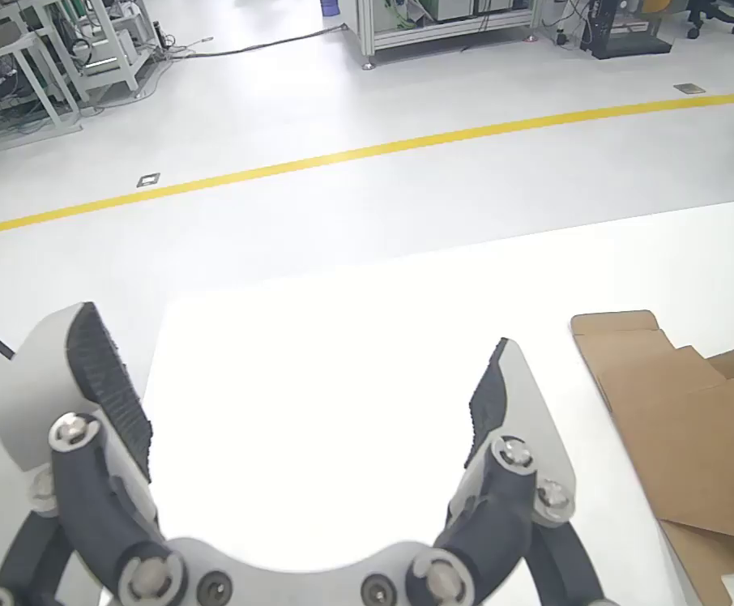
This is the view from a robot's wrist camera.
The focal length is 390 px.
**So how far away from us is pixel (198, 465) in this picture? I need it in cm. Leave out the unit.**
30.4

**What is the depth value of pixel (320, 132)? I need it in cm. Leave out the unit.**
215.7

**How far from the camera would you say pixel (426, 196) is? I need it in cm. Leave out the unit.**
168.6

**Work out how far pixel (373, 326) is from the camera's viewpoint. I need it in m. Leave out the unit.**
0.406

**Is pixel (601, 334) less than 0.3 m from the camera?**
No.

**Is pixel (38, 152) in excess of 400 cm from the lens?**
No.

